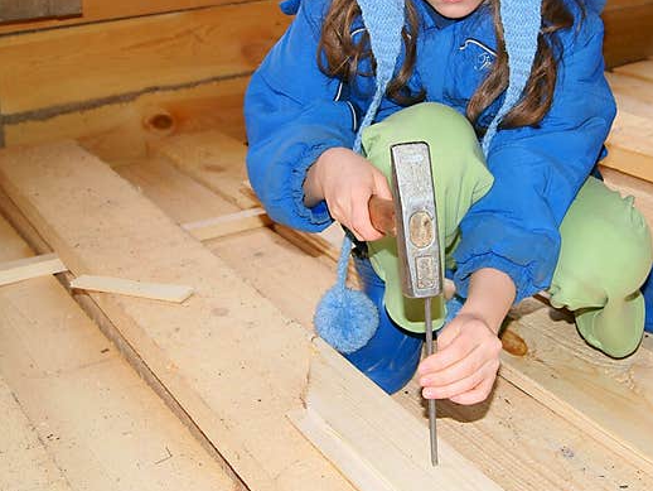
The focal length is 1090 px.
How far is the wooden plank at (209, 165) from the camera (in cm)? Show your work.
Endpoints: (161, 139), (261, 206)
Real size ~ 29.5 cm
Apparent size = sqrt((261 - 161)**2 + (206 - 139)**2) = 120 px
Depth = focal length * real size / apparent size = 1090 * 29.5 / 120 = 268.0 cm
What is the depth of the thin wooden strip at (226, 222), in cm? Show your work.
Endpoints: (188, 232), (266, 214)
Real size ~ 17.2 cm
Apparent size = sqrt((266 - 188)**2 + (232 - 214)**2) = 80 px
Depth = focal length * real size / apparent size = 1090 * 17.2 / 80 = 234.3 cm
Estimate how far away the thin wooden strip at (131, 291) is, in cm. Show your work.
Endpoints: (68, 281), (192, 296)
Real size ~ 22.1 cm
Apparent size = sqrt((192 - 68)**2 + (296 - 281)**2) = 125 px
Depth = focal length * real size / apparent size = 1090 * 22.1 / 125 = 192.7 cm
